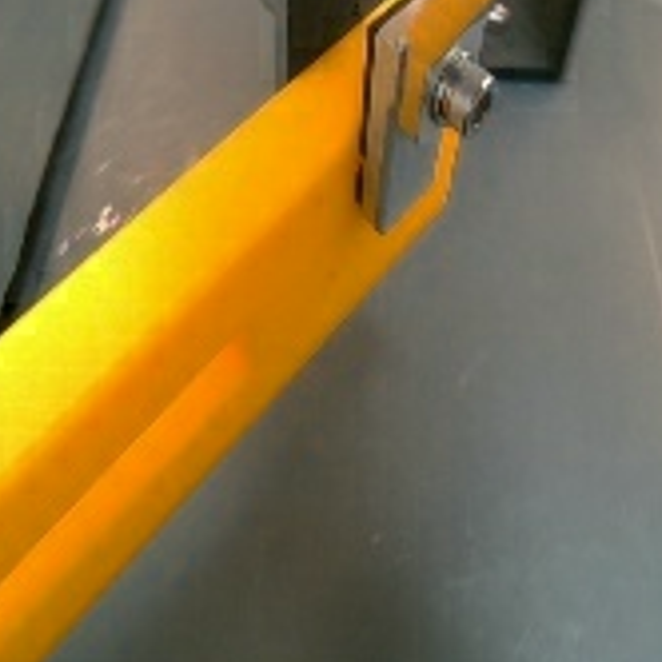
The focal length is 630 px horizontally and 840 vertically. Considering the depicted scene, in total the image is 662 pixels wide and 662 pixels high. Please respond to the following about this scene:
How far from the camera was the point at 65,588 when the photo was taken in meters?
0.127

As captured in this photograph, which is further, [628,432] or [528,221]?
[528,221]

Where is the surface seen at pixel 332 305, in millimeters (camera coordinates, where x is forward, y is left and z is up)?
(162, 0, 5)

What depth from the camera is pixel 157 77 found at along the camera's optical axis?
293 mm

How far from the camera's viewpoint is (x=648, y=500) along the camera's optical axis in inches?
8.16

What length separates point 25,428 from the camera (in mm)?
104

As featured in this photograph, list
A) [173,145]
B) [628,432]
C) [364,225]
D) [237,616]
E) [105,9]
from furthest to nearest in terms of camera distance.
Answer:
[105,9]
[173,145]
[628,432]
[237,616]
[364,225]

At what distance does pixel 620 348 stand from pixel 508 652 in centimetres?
9.3

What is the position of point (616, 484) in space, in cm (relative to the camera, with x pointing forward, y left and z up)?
(20.9, -9.3, -3.7)

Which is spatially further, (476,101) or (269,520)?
(269,520)

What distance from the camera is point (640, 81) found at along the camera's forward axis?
28.3 centimetres

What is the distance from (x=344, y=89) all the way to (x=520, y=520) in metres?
0.125

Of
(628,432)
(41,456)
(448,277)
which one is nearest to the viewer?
(41,456)

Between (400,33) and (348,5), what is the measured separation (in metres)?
0.037

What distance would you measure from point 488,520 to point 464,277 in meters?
0.072

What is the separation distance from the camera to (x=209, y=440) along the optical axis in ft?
0.475

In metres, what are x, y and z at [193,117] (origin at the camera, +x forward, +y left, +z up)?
(0.282, 0.063, 0.074)

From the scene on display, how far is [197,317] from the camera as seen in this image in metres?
0.119

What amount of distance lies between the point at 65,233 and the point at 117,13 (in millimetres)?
109

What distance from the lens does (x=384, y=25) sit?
0.115 m

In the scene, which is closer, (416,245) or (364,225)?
(364,225)

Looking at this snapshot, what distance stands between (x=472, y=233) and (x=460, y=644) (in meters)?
0.117

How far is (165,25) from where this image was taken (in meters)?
0.309
